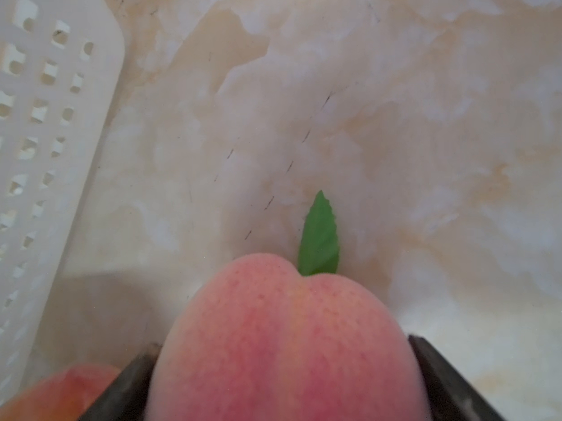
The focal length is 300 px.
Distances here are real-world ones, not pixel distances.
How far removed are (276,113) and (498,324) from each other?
4.77 inches

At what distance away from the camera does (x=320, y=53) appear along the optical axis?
12.1 cm

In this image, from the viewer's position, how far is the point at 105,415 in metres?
0.077

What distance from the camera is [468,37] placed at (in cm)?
11.4

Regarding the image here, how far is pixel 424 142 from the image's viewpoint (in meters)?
0.120

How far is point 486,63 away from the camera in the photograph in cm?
11.4

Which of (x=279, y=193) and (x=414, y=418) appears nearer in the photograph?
(x=414, y=418)

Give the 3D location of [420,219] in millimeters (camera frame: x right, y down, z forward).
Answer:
(57, 3, 124)

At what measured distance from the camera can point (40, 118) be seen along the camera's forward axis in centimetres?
9.6

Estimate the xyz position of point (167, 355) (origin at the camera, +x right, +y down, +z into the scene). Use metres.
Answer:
(-0.029, 0.034, 0.080)

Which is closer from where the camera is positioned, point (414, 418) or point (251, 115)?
point (414, 418)

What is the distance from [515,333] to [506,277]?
0.022 meters

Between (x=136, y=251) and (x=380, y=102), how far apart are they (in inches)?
4.82

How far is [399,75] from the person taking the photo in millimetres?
118

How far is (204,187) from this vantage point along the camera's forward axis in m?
0.133

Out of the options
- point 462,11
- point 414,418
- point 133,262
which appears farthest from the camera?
point 133,262

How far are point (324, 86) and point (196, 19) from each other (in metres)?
0.062
